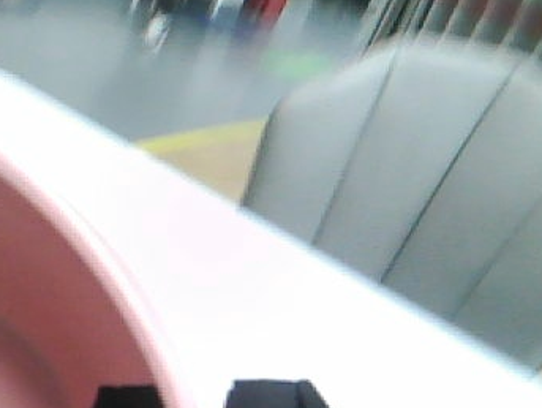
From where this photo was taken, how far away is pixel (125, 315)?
107 millimeters.

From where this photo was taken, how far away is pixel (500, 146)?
1068 millimeters.

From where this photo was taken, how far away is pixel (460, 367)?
627 millimeters.

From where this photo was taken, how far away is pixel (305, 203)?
1111 millimeters.

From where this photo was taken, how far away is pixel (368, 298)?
677 millimeters.

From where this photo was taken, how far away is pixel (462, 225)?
1077 millimeters.

